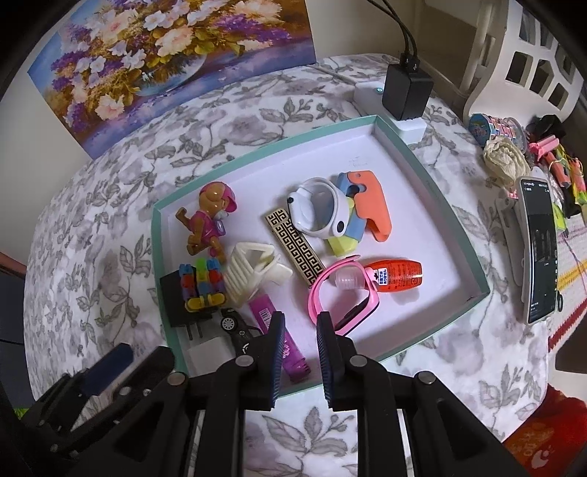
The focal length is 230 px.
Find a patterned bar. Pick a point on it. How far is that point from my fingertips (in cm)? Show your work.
Where the fingertips would meet: at (299, 320), depth ≈ 12.9 cm
Patterned bar: at (293, 246), depth ≈ 19.8 cm
Ahead = object depth - fingertip depth = 19.8 - 12.9 = 6.9 cm
Right of the fingertips ≈ -0.4 cm
Down from the fingertips ≈ -4.8 cm
Total distance = sqrt(ahead^2 + right^2 + down^2) = sqrt(6.9^2 + (-0.4)^2 + (-4.8)^2) = 8.4 cm
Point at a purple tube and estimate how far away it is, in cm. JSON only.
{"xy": [262, 308], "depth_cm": 19.3}
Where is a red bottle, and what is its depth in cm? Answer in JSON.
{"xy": [396, 275], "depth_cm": 17.4}
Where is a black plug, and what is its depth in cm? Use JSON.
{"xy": [407, 91], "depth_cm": 16.8}
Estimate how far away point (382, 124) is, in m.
0.218
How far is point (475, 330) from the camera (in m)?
0.166
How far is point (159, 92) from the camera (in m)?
0.299
